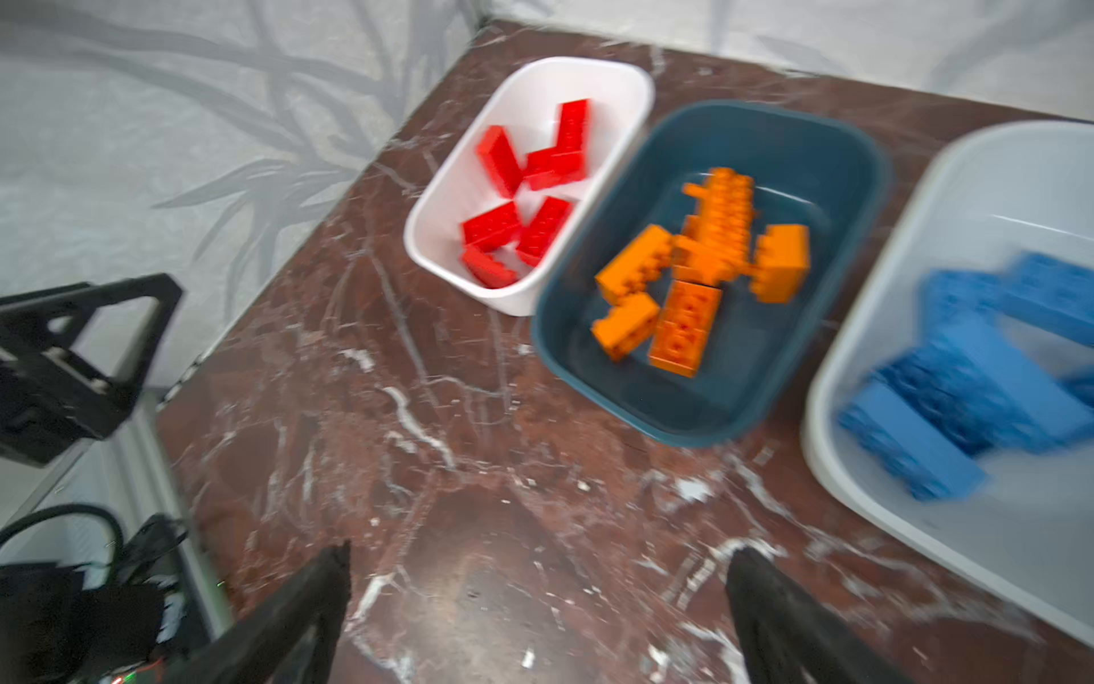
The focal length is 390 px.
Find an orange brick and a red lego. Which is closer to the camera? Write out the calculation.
Orange brick: pixel (693, 300), depth ≈ 29.6 cm
Red lego: pixel (541, 231), depth ≈ 36.8 cm
Comparison: 29.6 < 36.8
Answer: orange brick
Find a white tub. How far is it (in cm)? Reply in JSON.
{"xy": [951, 226], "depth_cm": 27.3}
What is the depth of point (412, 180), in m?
0.50
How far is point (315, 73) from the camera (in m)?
0.52
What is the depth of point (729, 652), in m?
0.23
